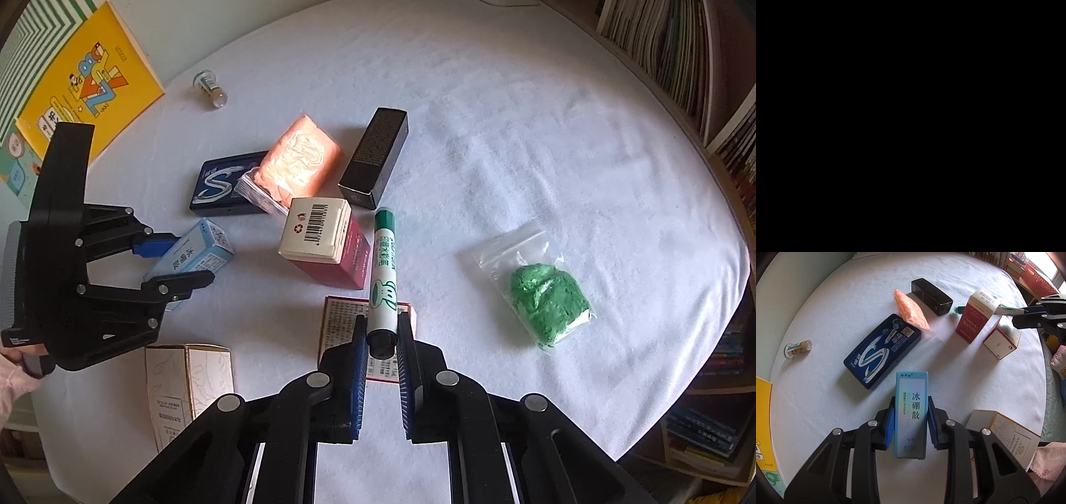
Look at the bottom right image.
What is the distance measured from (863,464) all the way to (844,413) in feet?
0.348

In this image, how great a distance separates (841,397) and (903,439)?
0.100 meters

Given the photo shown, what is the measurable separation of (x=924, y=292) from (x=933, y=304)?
0.97 inches

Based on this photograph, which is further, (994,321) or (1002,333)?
(994,321)

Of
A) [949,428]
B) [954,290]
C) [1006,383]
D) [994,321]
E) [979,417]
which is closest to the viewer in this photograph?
[949,428]

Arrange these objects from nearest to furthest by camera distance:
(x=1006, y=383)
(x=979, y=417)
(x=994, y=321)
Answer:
(x=979, y=417) → (x=1006, y=383) → (x=994, y=321)

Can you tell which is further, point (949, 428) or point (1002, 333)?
point (1002, 333)

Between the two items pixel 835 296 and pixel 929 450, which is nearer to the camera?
pixel 929 450

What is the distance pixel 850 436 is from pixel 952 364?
0.131 meters

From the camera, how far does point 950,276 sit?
196 millimetres

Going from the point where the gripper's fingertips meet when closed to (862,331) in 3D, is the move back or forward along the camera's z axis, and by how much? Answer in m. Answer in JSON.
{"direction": "forward", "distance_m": 0.028}

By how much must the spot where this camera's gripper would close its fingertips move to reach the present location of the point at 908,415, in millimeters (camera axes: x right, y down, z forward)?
(-2, 1, -34)

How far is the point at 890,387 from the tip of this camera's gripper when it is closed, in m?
0.031

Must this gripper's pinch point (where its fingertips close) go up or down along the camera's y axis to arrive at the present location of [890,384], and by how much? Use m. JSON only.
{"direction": "up", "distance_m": 0.022}

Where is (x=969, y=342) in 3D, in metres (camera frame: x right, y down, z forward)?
(0.078, -0.042, 0.145)

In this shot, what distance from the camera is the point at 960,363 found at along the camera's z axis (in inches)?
5.55

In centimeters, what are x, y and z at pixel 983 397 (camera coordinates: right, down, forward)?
(9.1, 3.0, 12.9)

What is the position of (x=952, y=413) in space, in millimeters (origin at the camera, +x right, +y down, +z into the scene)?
(47, 46, 126)

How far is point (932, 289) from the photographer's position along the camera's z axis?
14.7 cm

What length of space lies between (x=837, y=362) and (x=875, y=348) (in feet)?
0.231

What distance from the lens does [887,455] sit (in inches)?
4.52

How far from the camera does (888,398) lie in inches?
5.25

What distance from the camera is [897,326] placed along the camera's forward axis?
0.134 metres

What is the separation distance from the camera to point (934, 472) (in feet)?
0.349

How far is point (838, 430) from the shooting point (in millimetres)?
65

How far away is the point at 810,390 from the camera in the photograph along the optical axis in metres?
0.138

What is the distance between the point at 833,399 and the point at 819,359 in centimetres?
7.3
